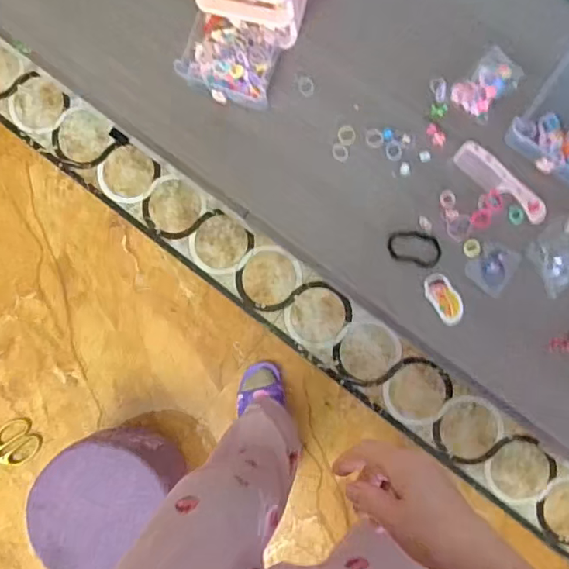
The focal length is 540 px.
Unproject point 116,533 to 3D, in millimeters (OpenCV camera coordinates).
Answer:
(-298, 444, 925)

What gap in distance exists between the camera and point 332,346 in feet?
3.86

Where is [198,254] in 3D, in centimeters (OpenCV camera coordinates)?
(-19.3, -6.3, 122.0)

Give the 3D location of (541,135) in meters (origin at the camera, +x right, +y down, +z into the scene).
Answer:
(0.328, -0.188, 0.710)

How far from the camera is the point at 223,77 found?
0.73m

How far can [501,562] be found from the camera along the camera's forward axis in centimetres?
33.5

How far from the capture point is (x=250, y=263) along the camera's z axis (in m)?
1.20

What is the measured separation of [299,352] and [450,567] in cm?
83.9

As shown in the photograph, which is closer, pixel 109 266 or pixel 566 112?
pixel 566 112

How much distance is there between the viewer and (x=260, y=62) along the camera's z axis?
725 mm

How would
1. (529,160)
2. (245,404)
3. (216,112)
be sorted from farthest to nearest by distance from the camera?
(245,404)
(216,112)
(529,160)

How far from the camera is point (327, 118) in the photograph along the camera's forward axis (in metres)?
0.75

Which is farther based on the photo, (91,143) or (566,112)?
(91,143)

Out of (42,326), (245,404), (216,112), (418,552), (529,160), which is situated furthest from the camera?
(42,326)

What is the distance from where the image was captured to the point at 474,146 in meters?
0.73

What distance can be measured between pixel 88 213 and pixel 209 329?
383mm

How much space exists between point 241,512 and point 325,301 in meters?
0.57

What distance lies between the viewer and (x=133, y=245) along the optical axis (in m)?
1.24

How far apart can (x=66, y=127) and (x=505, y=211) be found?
101.1cm

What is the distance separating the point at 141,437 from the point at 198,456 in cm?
17.4

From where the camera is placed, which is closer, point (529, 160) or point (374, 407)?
point (529, 160)

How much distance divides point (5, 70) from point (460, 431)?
1324 mm

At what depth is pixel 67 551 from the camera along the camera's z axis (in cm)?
92.8
